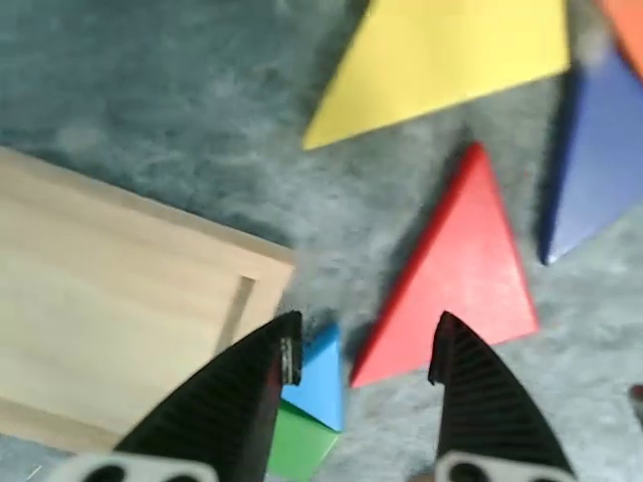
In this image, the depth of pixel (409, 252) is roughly 0.147 m.
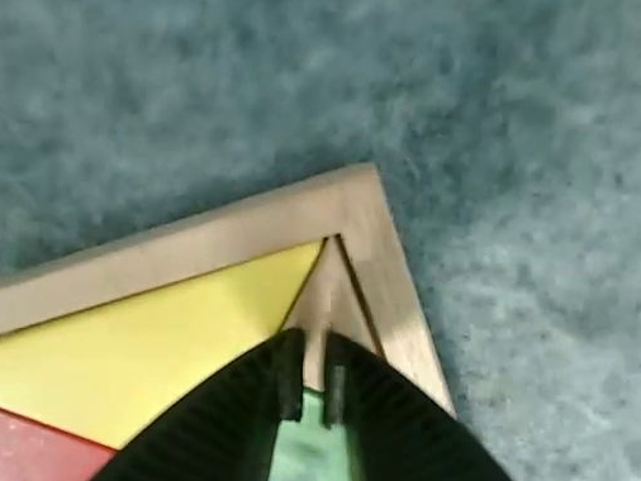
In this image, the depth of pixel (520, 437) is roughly 0.139 m.
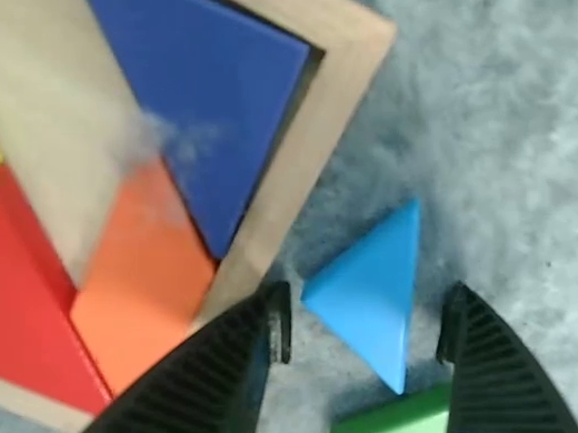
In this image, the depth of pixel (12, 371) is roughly 0.121 m.
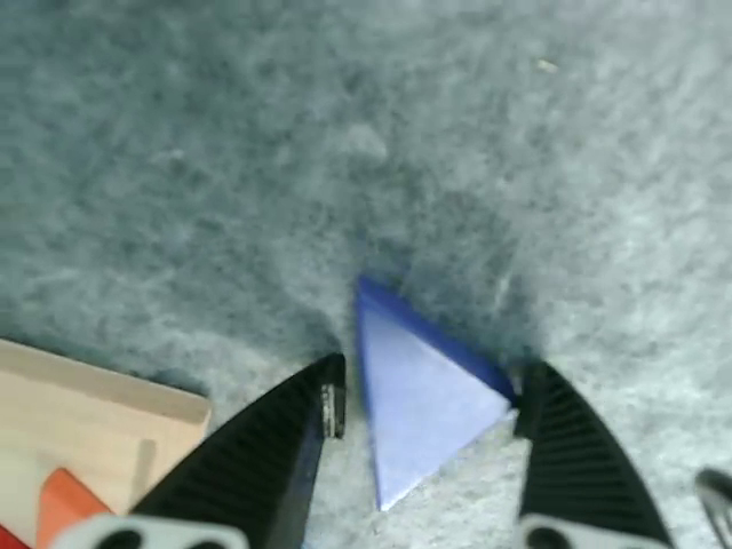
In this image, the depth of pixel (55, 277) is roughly 0.113 m.
